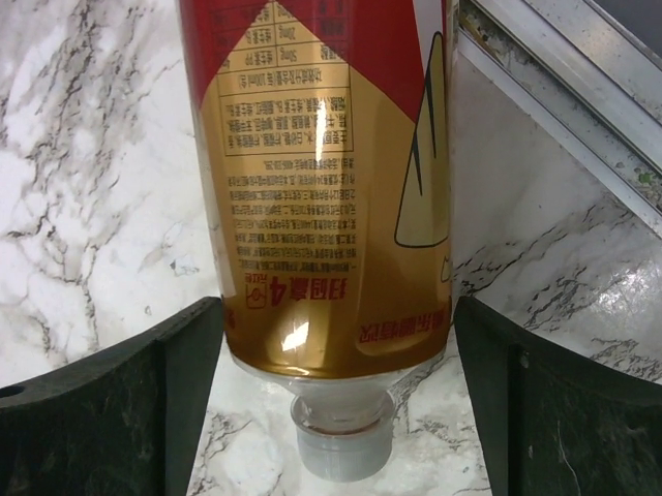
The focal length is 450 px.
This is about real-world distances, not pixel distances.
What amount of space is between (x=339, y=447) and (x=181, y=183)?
0.379 ft

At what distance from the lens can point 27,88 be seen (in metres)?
0.194

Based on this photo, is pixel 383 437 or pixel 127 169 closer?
pixel 383 437

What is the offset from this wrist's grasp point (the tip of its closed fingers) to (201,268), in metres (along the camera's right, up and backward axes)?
(-0.054, 0.011, -0.036)

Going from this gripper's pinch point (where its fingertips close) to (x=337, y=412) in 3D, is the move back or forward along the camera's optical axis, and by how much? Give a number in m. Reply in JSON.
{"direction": "back", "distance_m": 0.028}

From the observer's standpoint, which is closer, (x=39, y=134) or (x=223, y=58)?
(x=223, y=58)

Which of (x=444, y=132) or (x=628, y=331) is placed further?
(x=628, y=331)

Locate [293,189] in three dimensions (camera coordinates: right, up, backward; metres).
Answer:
(-0.008, 0.013, -0.098)

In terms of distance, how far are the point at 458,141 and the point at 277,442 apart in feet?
0.469

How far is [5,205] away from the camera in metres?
0.212

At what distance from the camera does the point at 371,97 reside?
0.093 metres

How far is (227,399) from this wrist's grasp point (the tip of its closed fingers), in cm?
8.0

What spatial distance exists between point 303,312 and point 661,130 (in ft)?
0.383

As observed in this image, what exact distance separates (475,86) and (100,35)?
0.143 metres

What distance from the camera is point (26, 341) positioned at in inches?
8.95

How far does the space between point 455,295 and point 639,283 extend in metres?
0.057

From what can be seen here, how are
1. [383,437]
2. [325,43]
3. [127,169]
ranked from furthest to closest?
[127,169] → [383,437] → [325,43]

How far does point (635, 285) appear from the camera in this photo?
135mm

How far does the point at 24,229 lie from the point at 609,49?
24.2 centimetres

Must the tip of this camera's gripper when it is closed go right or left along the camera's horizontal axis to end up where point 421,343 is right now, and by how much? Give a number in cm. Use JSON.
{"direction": "right", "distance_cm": 2.1}

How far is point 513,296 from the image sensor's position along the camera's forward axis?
0.148 meters

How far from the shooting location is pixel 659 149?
0.127 m

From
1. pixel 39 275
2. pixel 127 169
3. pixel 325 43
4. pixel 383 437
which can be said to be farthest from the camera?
pixel 39 275

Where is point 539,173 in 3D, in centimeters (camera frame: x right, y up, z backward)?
(6.6, 2.4, -13.7)

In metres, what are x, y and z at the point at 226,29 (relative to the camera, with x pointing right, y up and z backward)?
(-0.022, 0.046, -0.095)

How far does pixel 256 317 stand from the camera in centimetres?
10.9

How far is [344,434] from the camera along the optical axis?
0.402ft
